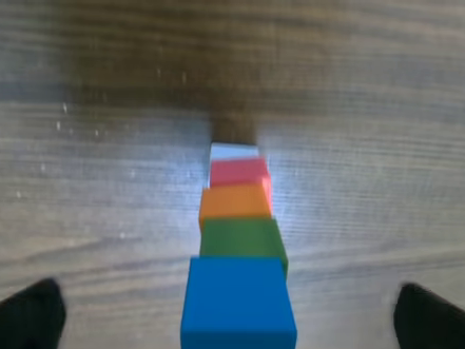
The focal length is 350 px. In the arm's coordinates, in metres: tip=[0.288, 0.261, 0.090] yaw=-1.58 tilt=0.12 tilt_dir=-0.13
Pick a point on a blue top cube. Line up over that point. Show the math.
Blue top cube: at (239, 315)
Spot straight below the gripper: (228, 299)
Gap right in the image ≈ 0.002 m
Gap up in the image ≈ 0.012 m (measured parallel to the ground, though from here the point appears below the landing spot)
Image right, in the arm's axes = (cos(yaw), sin(yaw)) = (cos(-1.58), sin(-1.58)) = (-0.009, -1.000)
Image up, in the arm's axes = (-sin(yaw), cos(yaw)) = (1.000, -0.009)
Move = gap right × image right + gap up × image up = 0.002 × (-0.009, -1.000) + 0.012 × (1.000, -0.009) = (0.012, -0.002) m
Goal = tip + move = (0.288, 0.261) + (0.012, -0.002) = (0.300, 0.259) m
Length of the move = √(0.012² + (-0.002)²) = 0.012 m
Lined up before the move (within 0.02 m)? 0.012 < 0.02, so yes
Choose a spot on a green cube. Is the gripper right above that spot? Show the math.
Green cube: at (243, 237)
Spot straight below the gripper: (228, 299)
Gap right in the image ≈ 0.005 m
Gap up in the image ≈ 0.011 m
Image right, in the arm's axes = (cos(yaw), sin(yaw)) = (cos(-1.58), sin(-1.58)) = (-0.009, -1.000)
Image up, in the arm's axes = (-sin(yaw), cos(yaw)) = (1.000, -0.009)
Move = gap right × image right + gap up × image up = 0.005 × (-0.009, -1.000) + 0.011 × (1.000, -0.009) = (0.011, -0.005) m
Goal = tip + move = (0.288, 0.261) + (0.011, -0.005) = (0.299, 0.256) m
Length of the move = √(0.011² + (-0.005)²) = 0.012 m
Lined up (within 0.02 m)? 0.012 < 0.02, so yes
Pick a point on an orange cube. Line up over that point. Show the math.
Orange cube: at (234, 200)
Spot straight below the gripper: (228, 299)
Gap right in the image ≈ 0.002 m
Gap up in the image ≈ 0.015 m
Image right, in the arm's axes = (cos(yaw), sin(yaw)) = (cos(-1.58), sin(-1.58)) = (-0.009, -1.000)
Image up, in the arm's axes = (-sin(yaw), cos(yaw)) = (1.000, -0.009)
Move = gap right × image right + gap up × image up = 0.002 × (-0.009, -1.000) + 0.015 × (1.000, -0.009) = (0.015, -0.002) m
Goal = tip + move = (0.288, 0.261) + (0.015, -0.002) = (0.303, 0.259) m
Length of the move = √(0.015² + (-0.002)²) = 0.015 m
Lined up before the move (within 0.02 m)? 0.015 < 0.02, so yes
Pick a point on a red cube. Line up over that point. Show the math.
Red cube: at (239, 172)
Spot straight below the gripper: (228, 299)
Gap right in the image ≈ 0.005 m
Gap up in the image ≈ 0.019 m
Image right, in the arm's axes = (cos(yaw), sin(yaw)) = (cos(-1.58), sin(-1.58)) = (-0.009, -1.000)
Image up, in the arm's axes = (-sin(yaw), cos(yaw)) = (1.000, -0.009)
Move = gap right × image right + gap up × image up = 0.005 × (-0.009, -1.000) + 0.019 × (1.000, -0.009) = (0.019, -0.005) m
Goal = tip + move = (0.288, 0.261) + (0.019, -0.005) = (0.307, 0.256) m
Length of the move = √(0.019² + (-0.005)²) = 0.01965 m
Lined up before the move (within 0.02 m)? 0.01965 < 0.02, so yes
